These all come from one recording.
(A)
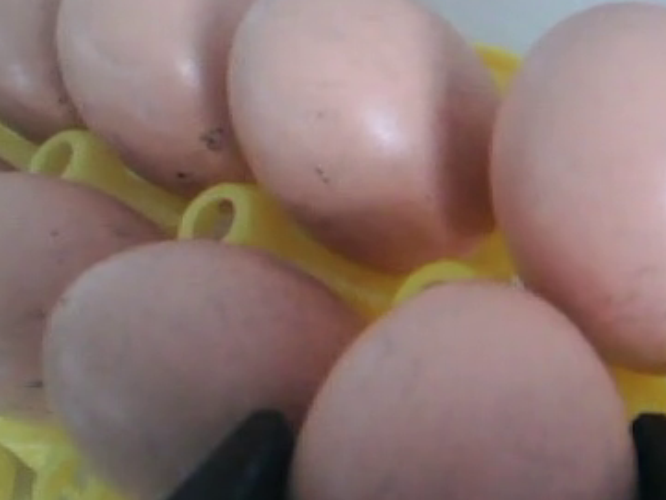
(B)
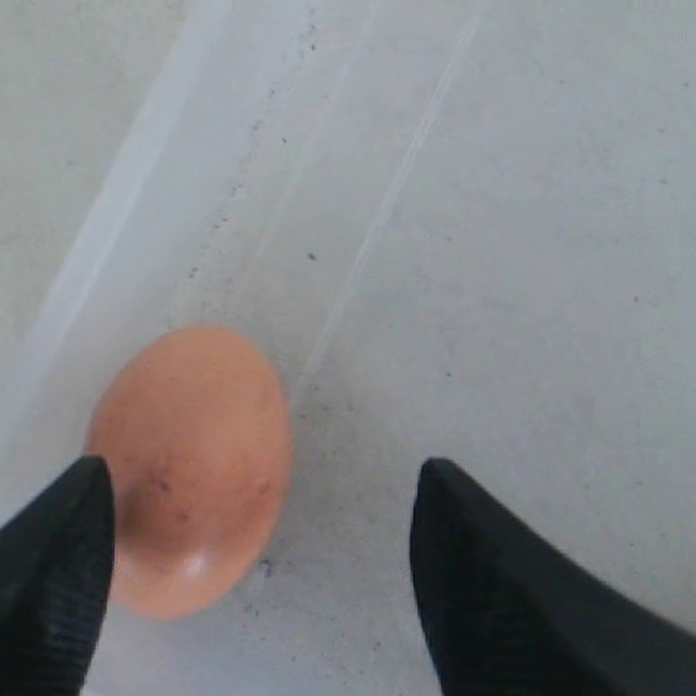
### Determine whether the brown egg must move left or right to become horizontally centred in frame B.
right

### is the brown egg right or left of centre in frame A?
right

